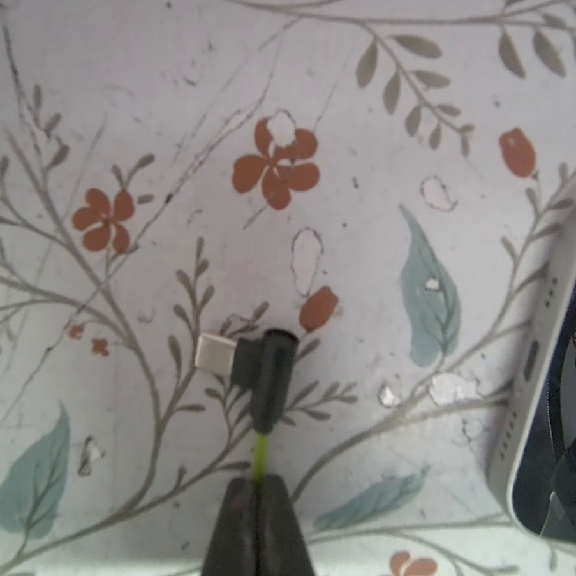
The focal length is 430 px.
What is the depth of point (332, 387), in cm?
9.3
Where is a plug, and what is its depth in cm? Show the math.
Pixel: (250, 361)
Endpoints: (194, 365), (289, 385)
Span in pixels = sqrt((289 - 194)^2 + (385 - 365)^2) = 97 px
Actual span ≈ 2.0 cm
Depth = focal length * actual span / span in pixels = 430 * 2.0 / 97 = 8.9 cm
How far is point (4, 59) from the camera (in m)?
0.08
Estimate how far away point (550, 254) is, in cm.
9.0
